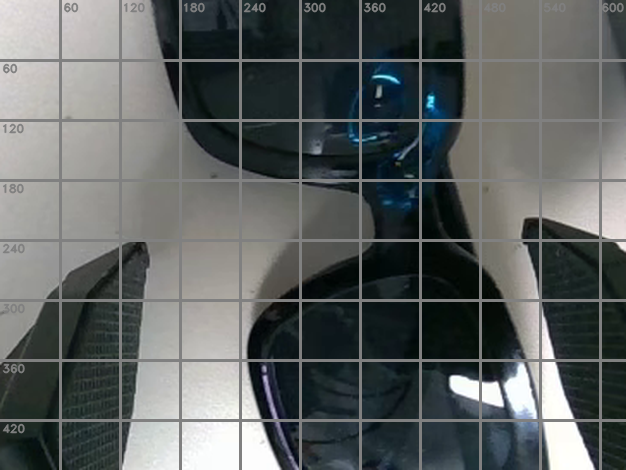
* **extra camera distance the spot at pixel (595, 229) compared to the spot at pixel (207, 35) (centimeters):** 2.0
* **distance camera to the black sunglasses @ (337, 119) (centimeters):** 12.3
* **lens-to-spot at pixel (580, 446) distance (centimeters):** 15.4
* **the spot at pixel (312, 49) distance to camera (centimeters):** 12.1
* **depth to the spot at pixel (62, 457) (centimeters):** 8.5
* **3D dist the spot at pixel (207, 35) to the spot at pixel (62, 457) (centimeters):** 7.8
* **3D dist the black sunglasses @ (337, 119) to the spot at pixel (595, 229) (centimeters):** 6.3
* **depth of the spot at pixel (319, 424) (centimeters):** 13.5
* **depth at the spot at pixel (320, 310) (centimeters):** 12.9
